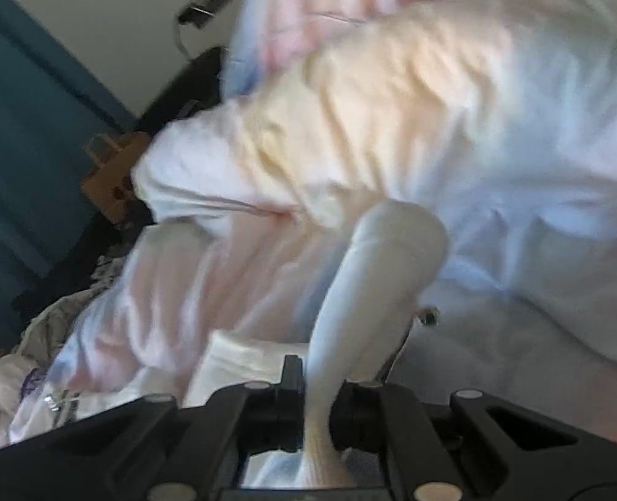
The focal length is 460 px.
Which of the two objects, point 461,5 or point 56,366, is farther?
point 56,366

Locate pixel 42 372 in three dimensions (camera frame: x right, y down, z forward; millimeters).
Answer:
(-603, 274, 882)

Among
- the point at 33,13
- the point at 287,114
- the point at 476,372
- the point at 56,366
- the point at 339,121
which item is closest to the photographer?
the point at 476,372

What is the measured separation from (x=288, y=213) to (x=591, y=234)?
287 millimetres

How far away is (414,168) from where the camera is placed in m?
0.310

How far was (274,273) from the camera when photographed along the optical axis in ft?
1.191

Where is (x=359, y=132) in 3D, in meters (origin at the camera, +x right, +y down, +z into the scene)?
(0.038, -0.088, 0.332)

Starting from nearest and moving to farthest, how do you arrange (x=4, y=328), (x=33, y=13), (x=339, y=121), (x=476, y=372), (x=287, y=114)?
1. (x=476, y=372)
2. (x=339, y=121)
3. (x=287, y=114)
4. (x=4, y=328)
5. (x=33, y=13)

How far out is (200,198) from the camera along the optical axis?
0.546m

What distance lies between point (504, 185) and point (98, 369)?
40.0 centimetres

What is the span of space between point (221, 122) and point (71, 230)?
4.245 ft

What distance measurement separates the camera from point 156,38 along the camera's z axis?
1.438 metres

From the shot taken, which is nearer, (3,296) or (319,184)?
(319,184)

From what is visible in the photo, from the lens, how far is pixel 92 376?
429mm

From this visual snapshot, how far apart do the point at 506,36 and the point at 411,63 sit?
0.233ft

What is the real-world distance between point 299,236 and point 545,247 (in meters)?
0.215

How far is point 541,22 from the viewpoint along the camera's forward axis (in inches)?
8.70

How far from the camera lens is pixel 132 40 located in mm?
1474

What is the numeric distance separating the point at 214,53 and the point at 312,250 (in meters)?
1.258

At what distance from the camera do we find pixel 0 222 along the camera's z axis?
4.386 feet

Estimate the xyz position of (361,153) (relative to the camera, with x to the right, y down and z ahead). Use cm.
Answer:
(3.9, -7.3, 33.7)

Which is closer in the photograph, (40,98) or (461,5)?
(461,5)

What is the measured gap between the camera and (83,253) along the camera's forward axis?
1.451 m
